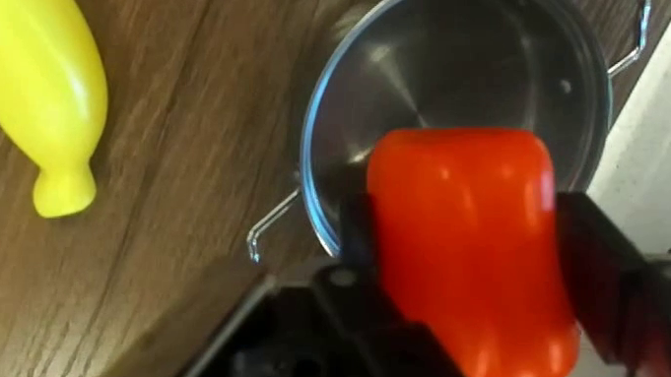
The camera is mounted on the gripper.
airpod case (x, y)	not in view
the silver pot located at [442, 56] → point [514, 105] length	2.9 cm
